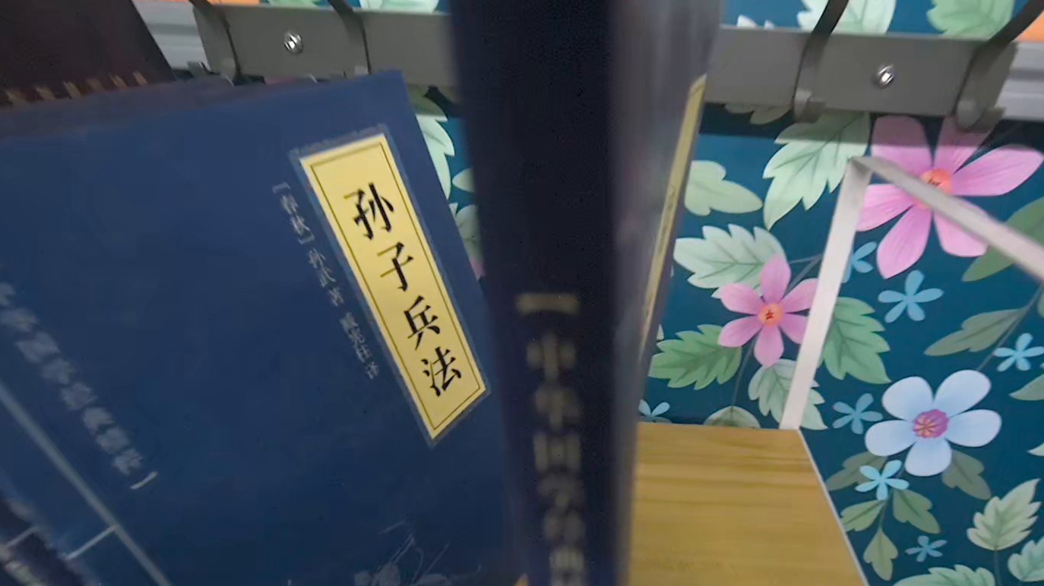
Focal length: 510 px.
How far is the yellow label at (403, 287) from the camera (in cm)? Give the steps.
Real span ≈ 9.0 cm
Endpoints: (341, 146), (460, 414)
Span in the image = √((460 − 341)² + (414 − 146)²) = 293 px
Depth = focal length × real span ÷ span in the image = 510 × 9.0 ÷ 293 = 15.7 cm
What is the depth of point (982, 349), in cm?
34.6
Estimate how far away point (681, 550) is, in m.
0.240
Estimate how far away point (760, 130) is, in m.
0.297
